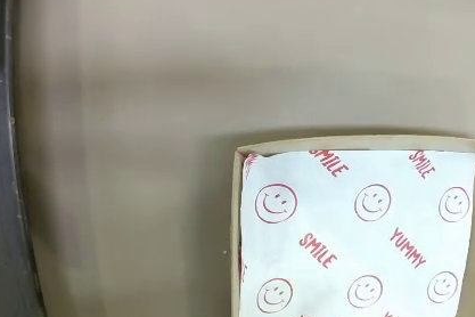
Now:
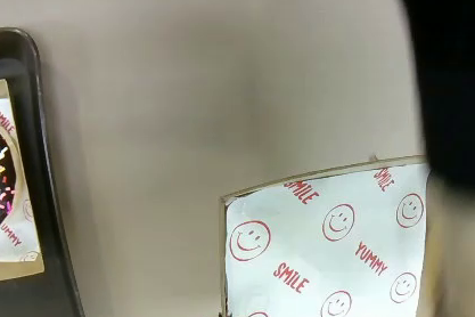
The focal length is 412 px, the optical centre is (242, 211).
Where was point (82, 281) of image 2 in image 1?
[37, 123]
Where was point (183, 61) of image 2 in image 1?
out of view
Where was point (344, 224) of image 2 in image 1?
moved
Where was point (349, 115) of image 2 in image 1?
out of view
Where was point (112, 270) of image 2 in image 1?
[96, 101]
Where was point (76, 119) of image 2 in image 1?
out of view
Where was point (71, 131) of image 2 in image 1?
out of view
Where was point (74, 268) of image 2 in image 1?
[26, 96]
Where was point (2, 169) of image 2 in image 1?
out of view
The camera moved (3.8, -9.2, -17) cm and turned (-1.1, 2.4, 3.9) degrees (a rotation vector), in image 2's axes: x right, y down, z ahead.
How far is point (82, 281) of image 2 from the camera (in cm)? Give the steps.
Same point in image 1: (37, 123)
Lens distortion: too large to triangulate
Depth by eye ≈ 32.2 cm
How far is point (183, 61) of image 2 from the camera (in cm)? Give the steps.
Same point in image 1: out of view, so can't triangulate
Depth by eye ≈ 28.7 cm
